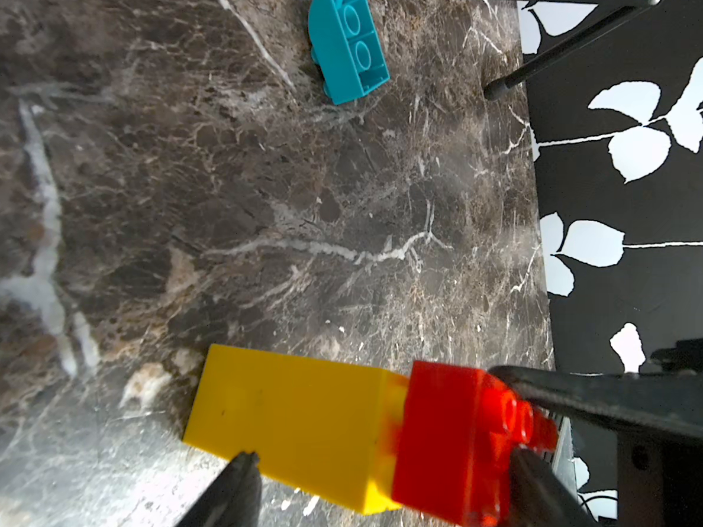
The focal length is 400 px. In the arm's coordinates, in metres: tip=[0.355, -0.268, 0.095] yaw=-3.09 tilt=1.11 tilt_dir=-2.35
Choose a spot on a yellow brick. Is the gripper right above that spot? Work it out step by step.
Yellow brick: pixel (310, 413)
Going straight down, the gripper lands at: (340, 457)
Error right in the image: about 0.001 m
Error up in the image: about 0.009 m
Image right, in the arm's axes = (cos(yaw), sin(yaw)) = (cos(-3.09), sin(-3.09)) = (-0.999, -0.052)
Image up, in the arm's axes = (-sin(yaw), cos(yaw)) = (0.052, -0.999)
Move = error right * image right + error up * image up = 0.001 * (-0.999, -0.052) + 0.009 * (0.052, -0.999) = (-0.001, -0.009) m
Goal = tip + move = (0.355, -0.268) + (-0.001, -0.009) = (0.354, -0.277) m
Distance to move = sqrt((-0.001)^2 + (-0.009)^2) = 0.009 m
Lined up (within 0.02 m)? 0.009 < 0.02, so yes
